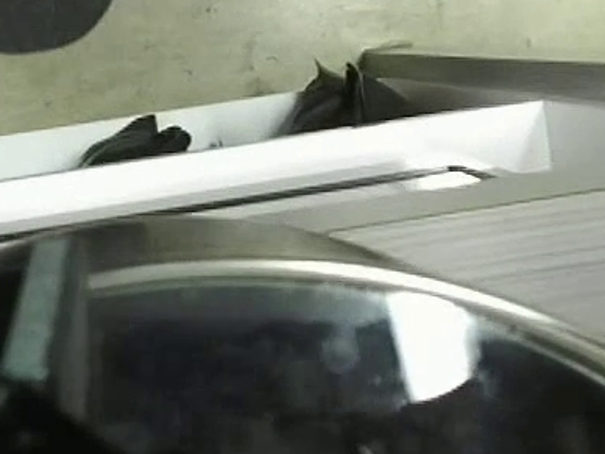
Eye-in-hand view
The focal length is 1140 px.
Q: How much distance separates the camera from the spot at pixel (111, 69)?
[1] 4.3 ft
[2] 7.9 ft
[3] 2.4 ft
[4] 1.3 ft
A: 1
Q: Let me check the distance from the spot at pixel (175, 78) to the spot at pixel (339, 10).
[1] 0.4 ft
[2] 2.1 ft
[3] 1.2 ft
[4] 0.7 ft
A: 4
Q: Can you tell if the spot at pixel (175, 78) is more than 3 ft away from the camera?
[1] No
[2] Yes
A: 2
